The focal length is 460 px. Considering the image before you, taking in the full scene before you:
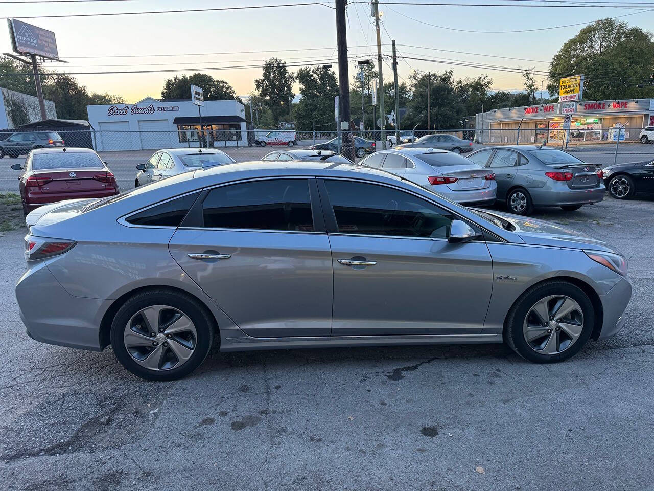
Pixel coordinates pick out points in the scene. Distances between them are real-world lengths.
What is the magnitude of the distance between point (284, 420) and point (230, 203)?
1.63 meters

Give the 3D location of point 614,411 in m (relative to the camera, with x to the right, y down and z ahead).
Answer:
(1.96, 1.13, 3.11)

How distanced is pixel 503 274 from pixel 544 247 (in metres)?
0.43

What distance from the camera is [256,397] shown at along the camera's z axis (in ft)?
10.9

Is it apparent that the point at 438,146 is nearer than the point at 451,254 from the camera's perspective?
No

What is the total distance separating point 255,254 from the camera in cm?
337

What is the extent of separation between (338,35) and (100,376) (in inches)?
486

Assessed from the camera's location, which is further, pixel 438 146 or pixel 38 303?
pixel 438 146

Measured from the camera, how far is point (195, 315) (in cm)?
339

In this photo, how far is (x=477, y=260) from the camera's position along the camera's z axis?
3.55 m

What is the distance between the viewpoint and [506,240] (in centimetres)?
365

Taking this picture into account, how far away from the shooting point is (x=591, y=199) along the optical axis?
9672 mm

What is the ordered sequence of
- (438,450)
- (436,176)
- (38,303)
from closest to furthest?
(438,450), (38,303), (436,176)

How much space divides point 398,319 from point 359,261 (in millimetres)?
571

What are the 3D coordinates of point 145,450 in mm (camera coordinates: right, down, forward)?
(-1098, 1241, 2773)

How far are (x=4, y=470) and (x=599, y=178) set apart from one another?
11.1 metres

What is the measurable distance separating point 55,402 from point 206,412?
1.12 meters

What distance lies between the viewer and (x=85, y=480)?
8.29ft

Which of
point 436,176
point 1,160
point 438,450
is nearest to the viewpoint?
point 438,450

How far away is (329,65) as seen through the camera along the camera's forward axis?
24.3 meters

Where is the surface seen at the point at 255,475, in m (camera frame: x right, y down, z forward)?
(-0.40, 1.29, 2.55)

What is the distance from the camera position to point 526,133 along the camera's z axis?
53.3 m

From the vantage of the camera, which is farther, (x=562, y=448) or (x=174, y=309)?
(x=174, y=309)
